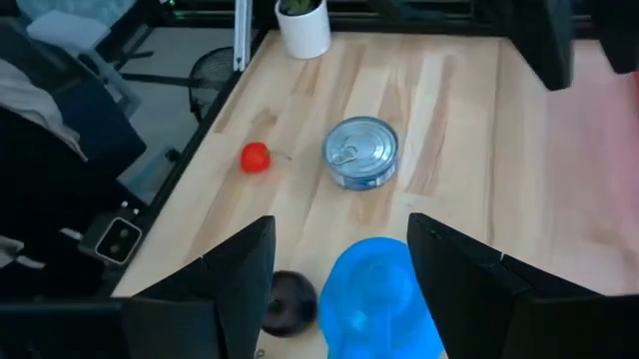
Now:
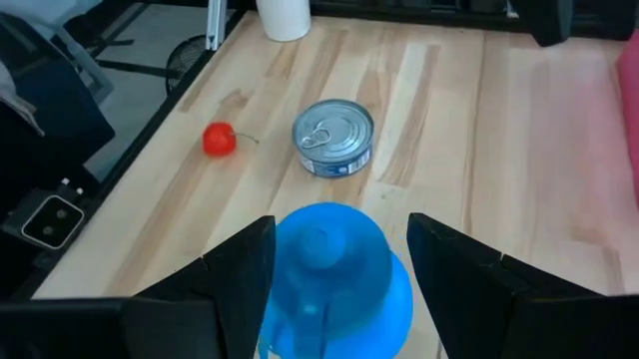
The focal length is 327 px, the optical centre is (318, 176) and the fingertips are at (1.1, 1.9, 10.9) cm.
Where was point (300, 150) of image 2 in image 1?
[330, 166]
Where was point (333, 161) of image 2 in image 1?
[362, 175]
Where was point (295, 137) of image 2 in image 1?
[325, 154]
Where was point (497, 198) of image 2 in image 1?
[517, 205]
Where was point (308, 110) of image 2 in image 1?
[335, 128]
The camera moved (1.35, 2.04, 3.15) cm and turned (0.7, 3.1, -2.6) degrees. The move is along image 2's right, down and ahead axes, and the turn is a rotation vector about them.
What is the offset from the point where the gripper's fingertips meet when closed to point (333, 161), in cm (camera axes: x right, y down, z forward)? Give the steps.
Same point in image 1: (362, 175)
Lens distortion: small
Corrected for the turn = (362, 175) rotated by (-0.7, -3.1, 2.6) degrees = (344, 181)
Parallax in y = 181 - 161 = 20 px
Pixels from centre = 181 - 176 = 5 px
Depth = (focal length × move down - pixels from centre × move ahead) / parallax = (327 × 2.04 - 5 × 3.15) / 20 = (667.08 - 15.75) / 20 = 651.33 / 20 = 32.6 cm
Right of the camera ≈ 1.6 cm
Down from the camera ≈ -1.6 cm
Offset = (right, down, depth) - fingertips = (1.6, -1.6, 32.6) - (1.1, 1.9, 10.9) = (0.5, -3.5, 21.7) cm
Between the fingers? no
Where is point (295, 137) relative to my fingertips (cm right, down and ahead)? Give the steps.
Same point in image 1: (325, 154)
Lens distortion: small
Corrected for the turn = (325, 154) rotated by (-0.7, -3.1, 2.6) degrees = (308, 158)
Parallax in y = 158 - 137 = 21 px
Pixels from centre = 158 - 176 = -18 px
Depth = (focal length × move down - pixels from centre × move ahead) / parallax = (327 × 2.04 - (-18) × 3.15) / 21 = (667.08 - (-56.7)) / 21 = 723.78 / 21 = 34.5 cm
Right of the camera = (x - centre x) × depth / focal length = (295 - 318) × 34.5 / 327 = -2.4 cm
Down from the camera = (y - centre y) × depth / focal length = (137 - 176) × 34.5 / 327 = -4.1 cm
Offset = (right, down, depth) - fingertips = (-2.4, -4.1, 34.5) - (1.1, 1.9, 10.9) = (-3.5, -6.0, 23.6) cm
Between the fingers? no
